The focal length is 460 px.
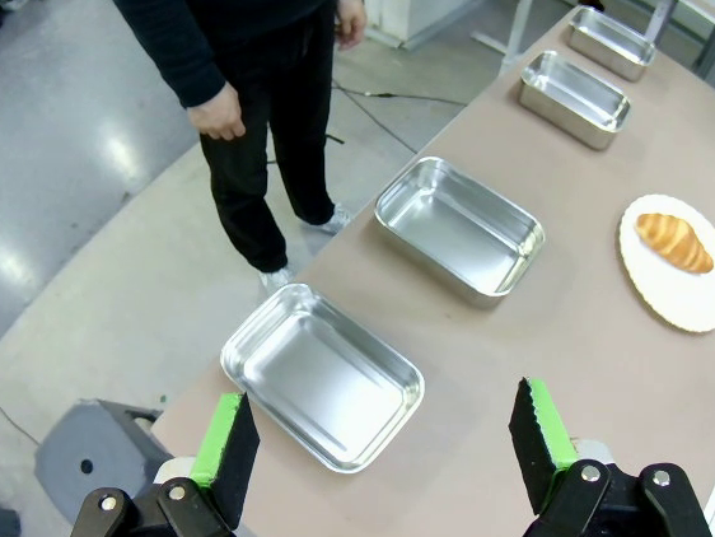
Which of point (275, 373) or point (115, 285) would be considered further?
point (115, 285)

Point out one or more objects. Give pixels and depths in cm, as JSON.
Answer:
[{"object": "bread", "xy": [673, 241], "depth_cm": 53.6}]

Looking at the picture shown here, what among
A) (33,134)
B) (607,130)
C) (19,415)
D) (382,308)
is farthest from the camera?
(33,134)

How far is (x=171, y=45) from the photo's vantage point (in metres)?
0.56

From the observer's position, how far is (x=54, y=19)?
8.175 feet

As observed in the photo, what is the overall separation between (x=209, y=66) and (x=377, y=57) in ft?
5.49

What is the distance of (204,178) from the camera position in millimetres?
1752

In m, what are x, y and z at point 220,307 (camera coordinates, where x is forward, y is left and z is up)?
(1.506, 0.460, -0.130)

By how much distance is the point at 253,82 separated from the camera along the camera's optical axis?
78.5 centimetres

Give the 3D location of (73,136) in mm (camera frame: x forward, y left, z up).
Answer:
(1896, 1383, 650)

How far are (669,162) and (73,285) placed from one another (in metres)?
1.86

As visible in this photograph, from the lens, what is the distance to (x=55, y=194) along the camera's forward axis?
1.73 meters

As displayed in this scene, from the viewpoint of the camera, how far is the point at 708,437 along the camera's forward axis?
445 mm

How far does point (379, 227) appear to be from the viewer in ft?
1.72

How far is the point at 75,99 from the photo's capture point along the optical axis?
2.02 m

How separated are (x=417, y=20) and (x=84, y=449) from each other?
2198 mm

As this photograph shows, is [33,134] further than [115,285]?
Yes

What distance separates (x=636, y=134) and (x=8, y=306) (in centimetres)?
209.2
